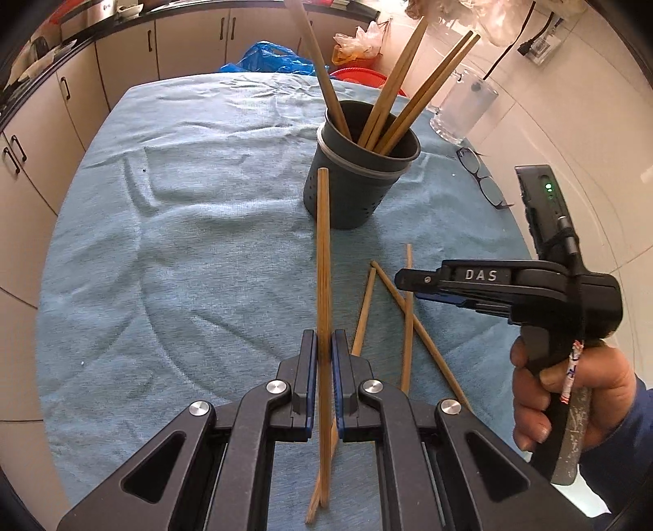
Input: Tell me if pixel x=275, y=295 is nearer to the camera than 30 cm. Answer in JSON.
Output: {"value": true}
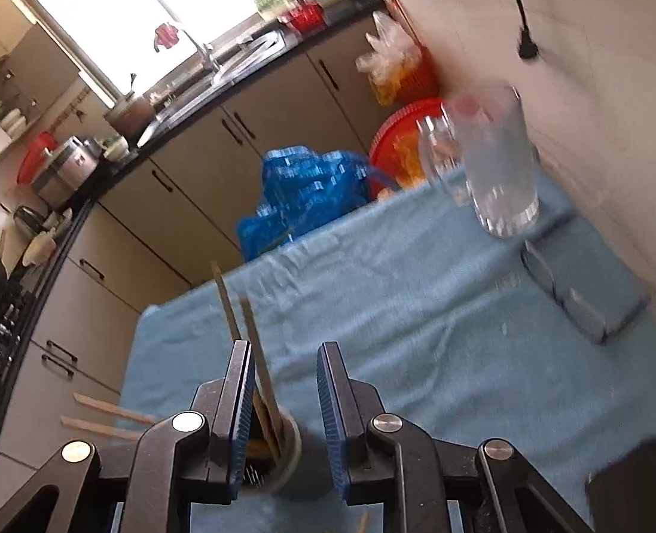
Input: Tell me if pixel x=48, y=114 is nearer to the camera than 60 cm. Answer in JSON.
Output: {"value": false}
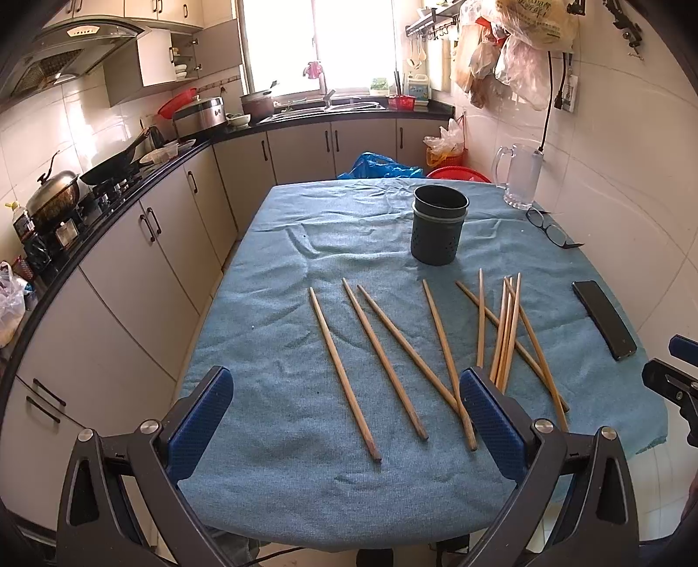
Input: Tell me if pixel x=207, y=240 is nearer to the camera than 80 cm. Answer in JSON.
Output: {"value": false}
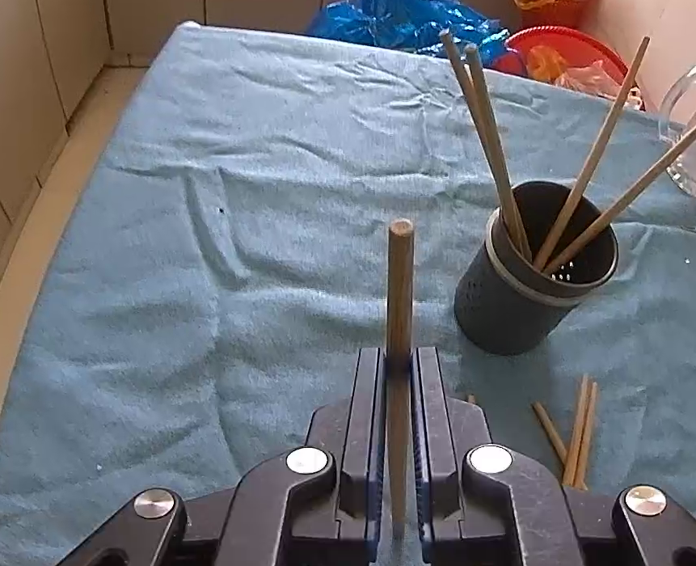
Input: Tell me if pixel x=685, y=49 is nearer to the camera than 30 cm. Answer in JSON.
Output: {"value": false}
